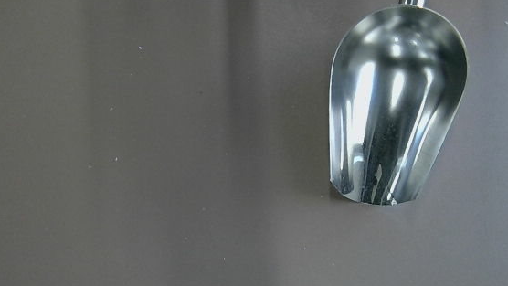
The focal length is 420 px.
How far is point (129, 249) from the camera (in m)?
0.356
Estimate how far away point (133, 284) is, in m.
0.355
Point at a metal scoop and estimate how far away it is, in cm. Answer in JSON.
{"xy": [398, 72], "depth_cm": 32.0}
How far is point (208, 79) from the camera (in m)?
0.353
